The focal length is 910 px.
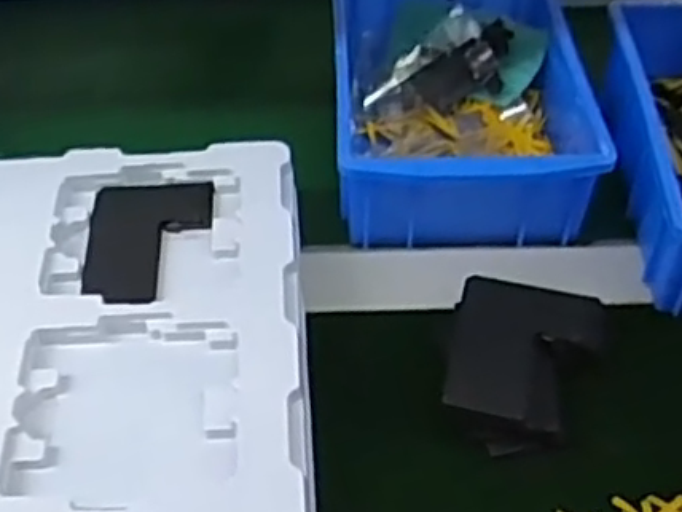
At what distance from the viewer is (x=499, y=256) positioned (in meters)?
0.481

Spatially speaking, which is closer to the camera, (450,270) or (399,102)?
(450,270)

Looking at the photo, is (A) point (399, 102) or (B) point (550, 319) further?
(A) point (399, 102)

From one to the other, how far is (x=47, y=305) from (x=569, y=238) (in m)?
0.271

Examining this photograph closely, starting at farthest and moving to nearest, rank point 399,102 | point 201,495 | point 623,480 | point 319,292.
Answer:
point 399,102
point 319,292
point 623,480
point 201,495

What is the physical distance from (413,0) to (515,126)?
0.109 meters

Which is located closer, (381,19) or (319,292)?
(319,292)

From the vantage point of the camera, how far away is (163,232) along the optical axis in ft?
1.473

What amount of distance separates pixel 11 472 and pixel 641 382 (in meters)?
0.277

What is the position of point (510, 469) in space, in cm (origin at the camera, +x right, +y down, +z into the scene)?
(7.2, 9.1, 39.5)

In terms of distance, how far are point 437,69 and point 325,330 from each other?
7.80 inches

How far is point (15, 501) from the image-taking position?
0.338m

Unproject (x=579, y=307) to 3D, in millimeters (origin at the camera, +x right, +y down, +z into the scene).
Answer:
(110, 24, 432)

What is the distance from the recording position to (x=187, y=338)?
405mm

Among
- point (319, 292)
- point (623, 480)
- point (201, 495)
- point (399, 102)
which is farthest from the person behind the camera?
point (399, 102)

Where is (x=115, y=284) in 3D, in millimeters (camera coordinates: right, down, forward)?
(-106, 13, 423)

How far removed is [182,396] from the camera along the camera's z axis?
1.248 feet

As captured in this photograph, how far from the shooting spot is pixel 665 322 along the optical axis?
1.480 feet

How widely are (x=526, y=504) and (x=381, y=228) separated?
0.529 feet

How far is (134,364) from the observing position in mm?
396

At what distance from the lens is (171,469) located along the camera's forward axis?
35.4cm

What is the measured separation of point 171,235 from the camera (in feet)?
1.468

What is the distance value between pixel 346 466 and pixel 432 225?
0.481ft
